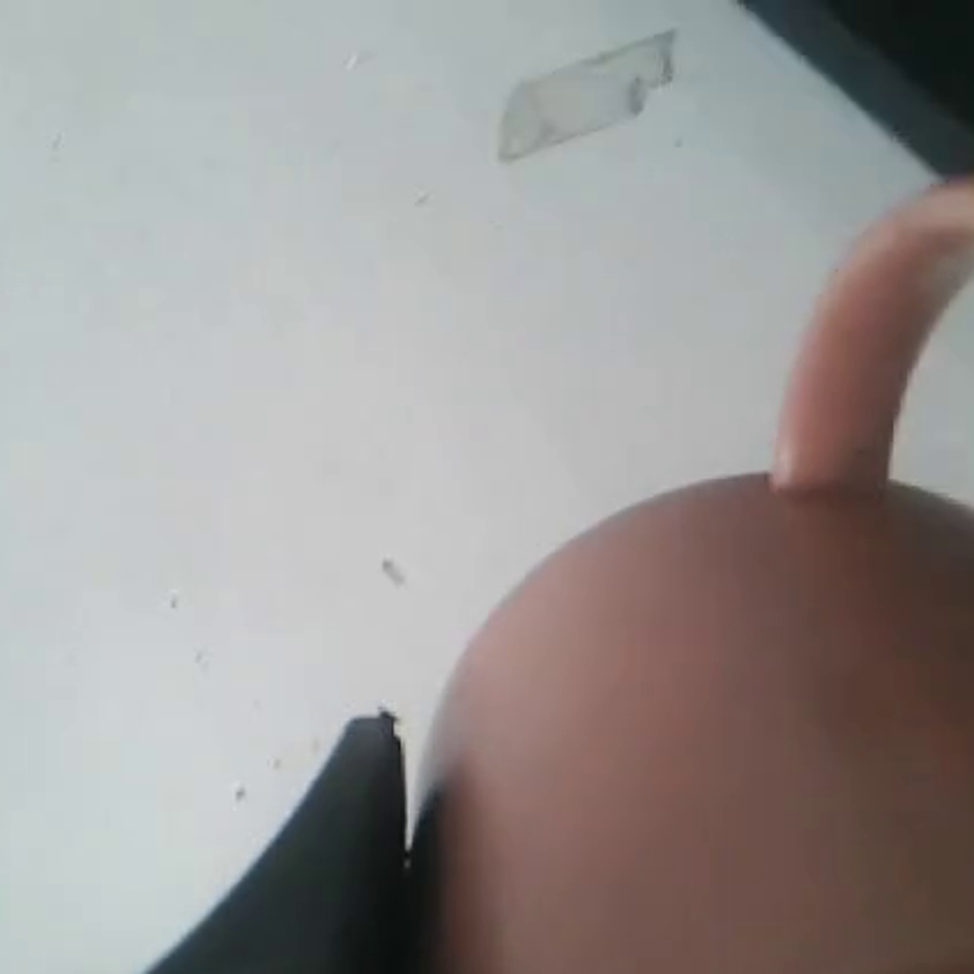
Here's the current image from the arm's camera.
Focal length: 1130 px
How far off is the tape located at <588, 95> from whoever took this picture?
~0.303 metres

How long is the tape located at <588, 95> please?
~0.048 metres

